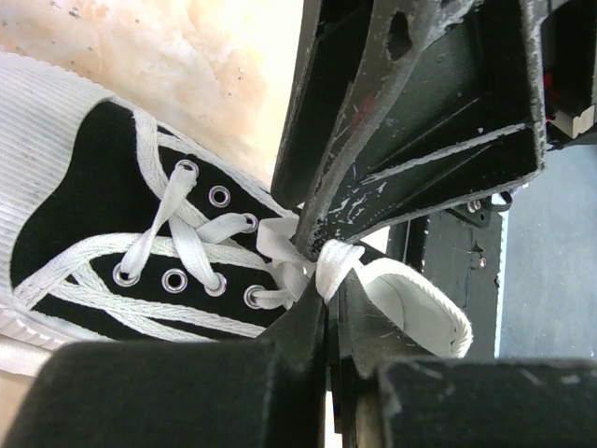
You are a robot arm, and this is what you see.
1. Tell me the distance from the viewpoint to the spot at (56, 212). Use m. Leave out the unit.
0.138
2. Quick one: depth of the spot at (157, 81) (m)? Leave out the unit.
0.206
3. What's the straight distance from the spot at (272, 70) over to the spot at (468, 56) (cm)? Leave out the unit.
17.0
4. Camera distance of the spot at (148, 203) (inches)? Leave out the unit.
5.9
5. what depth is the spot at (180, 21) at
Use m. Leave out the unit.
0.217
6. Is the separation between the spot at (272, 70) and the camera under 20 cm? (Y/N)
N
